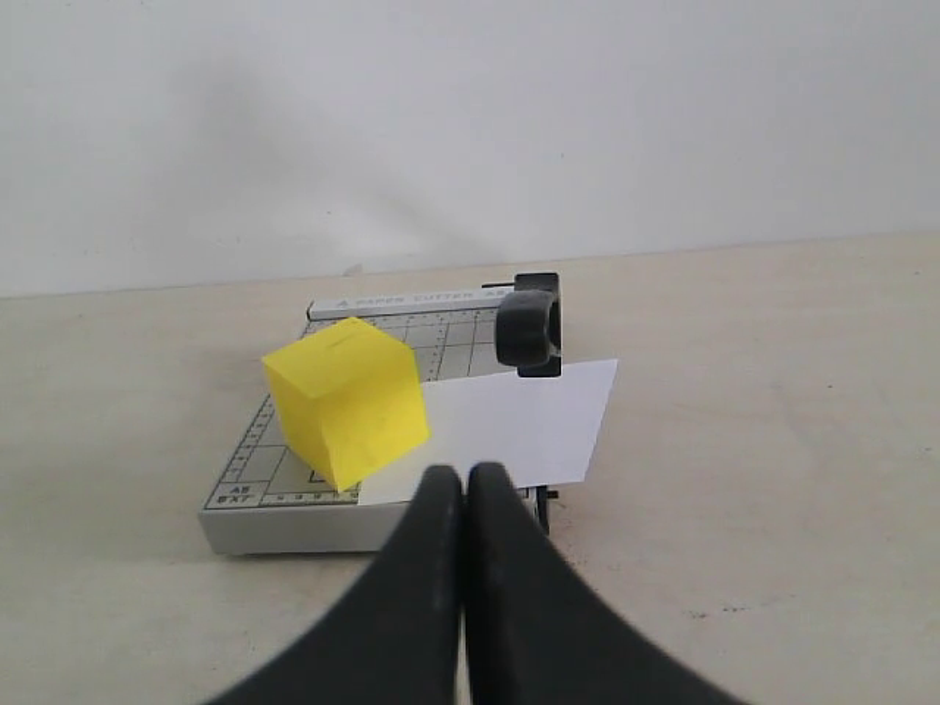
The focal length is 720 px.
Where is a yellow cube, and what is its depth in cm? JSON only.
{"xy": [347, 400], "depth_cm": 36.3}
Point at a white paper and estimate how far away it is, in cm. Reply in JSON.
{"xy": [520, 419], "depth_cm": 41.6}
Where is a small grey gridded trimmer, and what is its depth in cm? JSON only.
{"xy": [265, 470], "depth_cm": 40.8}
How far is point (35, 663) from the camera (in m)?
0.36
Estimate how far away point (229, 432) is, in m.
0.51
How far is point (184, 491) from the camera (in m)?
0.46
